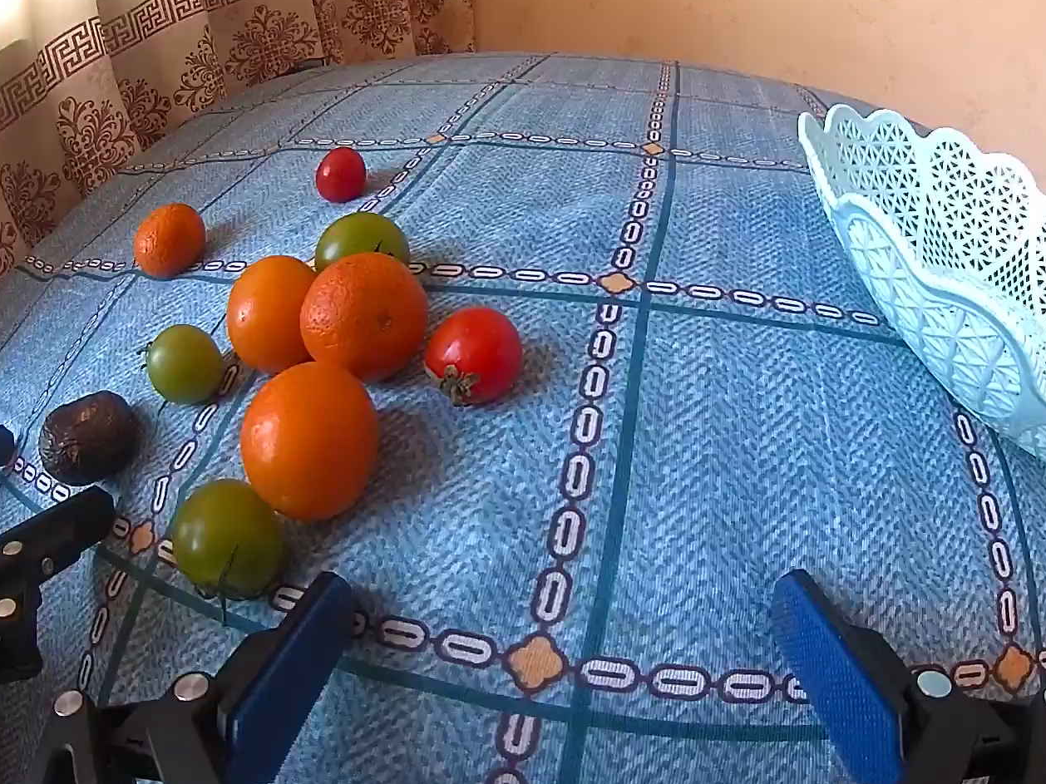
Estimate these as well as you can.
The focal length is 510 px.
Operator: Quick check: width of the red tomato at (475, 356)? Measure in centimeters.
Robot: Approx. 2.6 cm.
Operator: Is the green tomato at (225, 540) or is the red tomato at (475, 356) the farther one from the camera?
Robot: The red tomato.
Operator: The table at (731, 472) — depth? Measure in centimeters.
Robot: Approx. 13.1 cm.
